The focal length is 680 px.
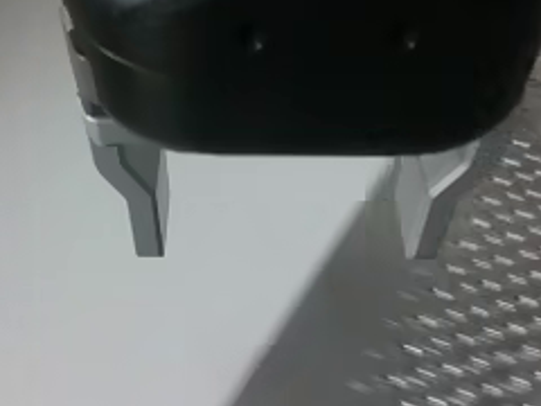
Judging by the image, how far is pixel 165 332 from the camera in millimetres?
342

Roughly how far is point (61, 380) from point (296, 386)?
11.1 cm

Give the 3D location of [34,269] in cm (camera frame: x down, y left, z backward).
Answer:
(3.6, 12.7, -36.4)

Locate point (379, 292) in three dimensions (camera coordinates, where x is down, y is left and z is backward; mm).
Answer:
(47, -58, -368)

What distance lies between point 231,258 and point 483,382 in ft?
0.466

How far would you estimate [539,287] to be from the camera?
0.376 m

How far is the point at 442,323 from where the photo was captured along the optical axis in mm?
357

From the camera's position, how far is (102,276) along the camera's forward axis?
1.192 feet

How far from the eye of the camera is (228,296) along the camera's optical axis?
0.360m

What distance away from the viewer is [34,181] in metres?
0.408

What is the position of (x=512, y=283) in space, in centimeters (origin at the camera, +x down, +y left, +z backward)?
(4.3, -13.1, -37.8)

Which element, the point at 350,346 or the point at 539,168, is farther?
the point at 539,168

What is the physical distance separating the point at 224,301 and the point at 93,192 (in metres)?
0.110

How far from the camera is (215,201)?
0.406m

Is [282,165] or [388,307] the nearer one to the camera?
[388,307]

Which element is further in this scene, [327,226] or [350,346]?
[327,226]

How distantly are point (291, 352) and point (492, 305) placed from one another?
111 mm

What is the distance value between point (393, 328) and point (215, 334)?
0.091m

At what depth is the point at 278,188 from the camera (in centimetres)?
41.8

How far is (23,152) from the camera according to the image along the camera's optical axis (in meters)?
0.425

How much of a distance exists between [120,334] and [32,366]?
1.73 inches

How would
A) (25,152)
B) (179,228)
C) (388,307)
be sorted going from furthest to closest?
(25,152) > (179,228) > (388,307)

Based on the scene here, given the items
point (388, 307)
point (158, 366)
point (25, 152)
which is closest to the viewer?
point (158, 366)
